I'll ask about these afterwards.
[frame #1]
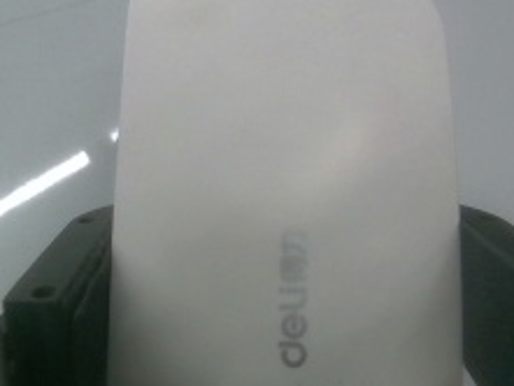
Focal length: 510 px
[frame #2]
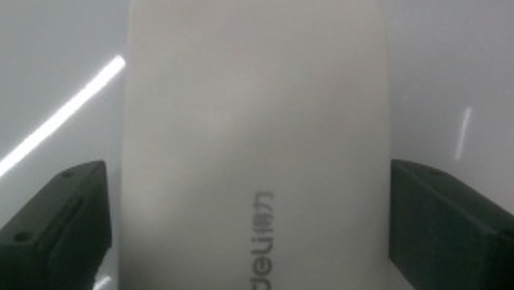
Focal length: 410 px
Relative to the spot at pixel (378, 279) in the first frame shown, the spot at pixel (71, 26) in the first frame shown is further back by six centimetres.
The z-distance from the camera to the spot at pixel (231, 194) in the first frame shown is nine centimetres.
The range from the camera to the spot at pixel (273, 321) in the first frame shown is eight centimetres.
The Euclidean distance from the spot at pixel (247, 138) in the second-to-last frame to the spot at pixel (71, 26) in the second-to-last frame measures nine centimetres.
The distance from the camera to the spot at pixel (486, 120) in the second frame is thirteen centimetres.
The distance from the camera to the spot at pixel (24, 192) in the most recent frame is ten centimetres.
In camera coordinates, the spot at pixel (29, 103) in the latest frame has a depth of ten centimetres.
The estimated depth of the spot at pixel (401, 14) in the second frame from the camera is thirteen centimetres.
